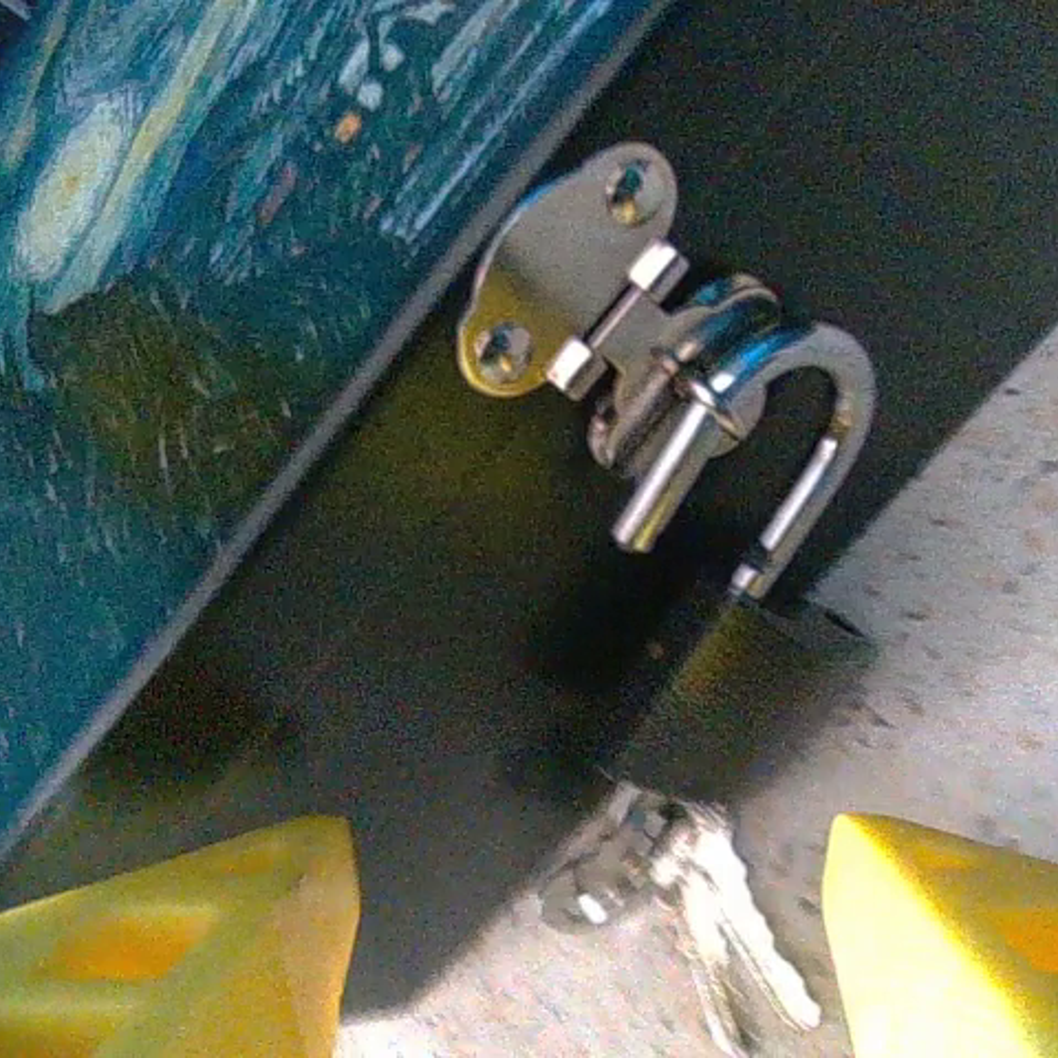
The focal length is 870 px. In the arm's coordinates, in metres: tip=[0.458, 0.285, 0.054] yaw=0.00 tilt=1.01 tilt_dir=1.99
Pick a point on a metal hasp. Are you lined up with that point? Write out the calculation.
Metal hasp: pixel (580, 274)
Where the gripper would land, going straight down: (742, 874)
Offset right in the image ≈ 0.024 m, after correcting for the viewing angle (in raw pixels, the point is left of the landing spot)
Offset up in the image ≈ 0.041 m
Image right, in the arm's axes = (cos(yaw), sin(yaw)) = (cos(0.00), sin(0.00)) = (1.000, 0.000)
Image up, in the arm's axes = (-sin(yaw), cos(yaw)) = (0.000, 1.000)
Move = offset right × image right + offset up × image up = 0.024 × (1.000, 0.000) + 0.041 × (0.000, 1.000) = (0.024, 0.041) m
Target = tip + move = (0.458, 0.285) + (0.024, 0.041) = (0.482, 0.326) m
Distance to move = √(0.024² + 0.041²) = 0.048 m
Lined up (within 0.02 m)? 0.048 ≥ 0.02, so no
